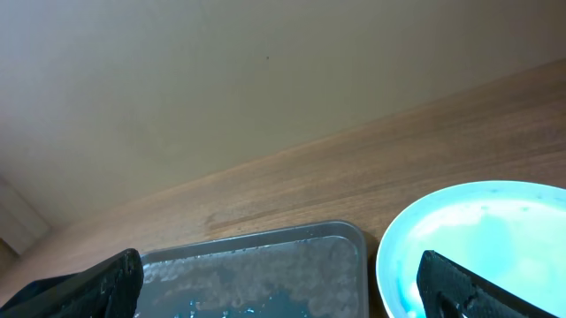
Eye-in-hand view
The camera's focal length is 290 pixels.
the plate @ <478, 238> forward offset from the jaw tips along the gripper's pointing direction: 139 millimetres
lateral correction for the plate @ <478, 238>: Right
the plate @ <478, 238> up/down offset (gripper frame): Down: 108 millimetres
